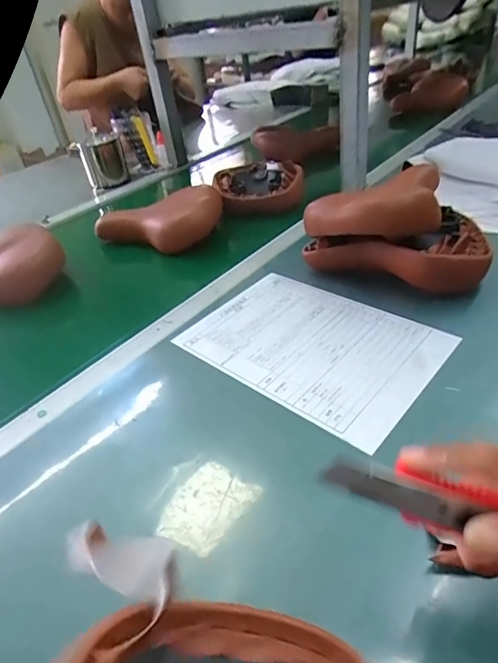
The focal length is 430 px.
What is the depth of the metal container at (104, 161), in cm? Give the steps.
Endpoints: (97, 133), (111, 188)
Actual size ≈ 14.8 cm
Size in the image = √((111 − 97)² + (188 − 133)²) = 57 px
Depth = focal length × actual size ÷ size in the image = 430 × 14.8 ÷ 57 = 111.6 cm
